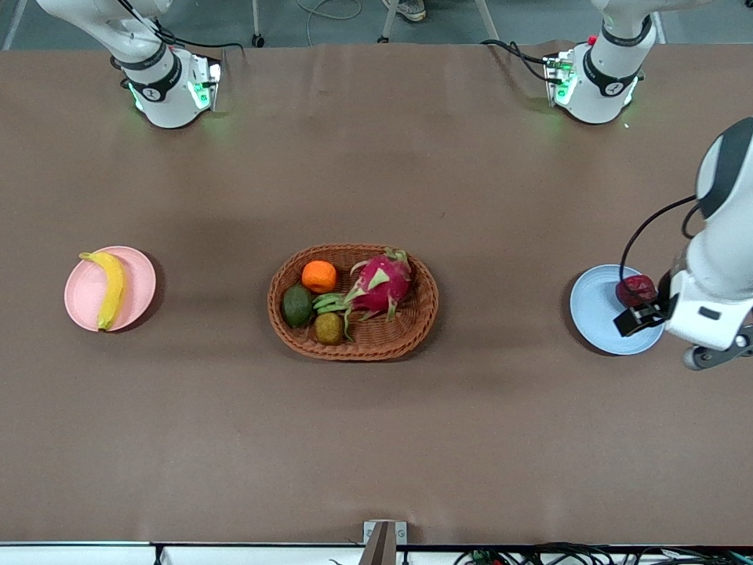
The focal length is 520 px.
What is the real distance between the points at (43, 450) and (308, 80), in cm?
102.9
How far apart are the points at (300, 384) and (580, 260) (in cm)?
66.7
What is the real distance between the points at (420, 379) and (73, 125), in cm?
107.3
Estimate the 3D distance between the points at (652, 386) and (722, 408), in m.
0.14
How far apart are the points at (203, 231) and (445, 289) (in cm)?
56.9
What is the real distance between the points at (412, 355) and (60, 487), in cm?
73.4
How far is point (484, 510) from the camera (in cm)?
97.6
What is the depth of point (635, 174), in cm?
122.8
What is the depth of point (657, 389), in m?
1.05
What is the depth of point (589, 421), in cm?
102.7
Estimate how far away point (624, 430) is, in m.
1.02
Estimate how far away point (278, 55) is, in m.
1.37
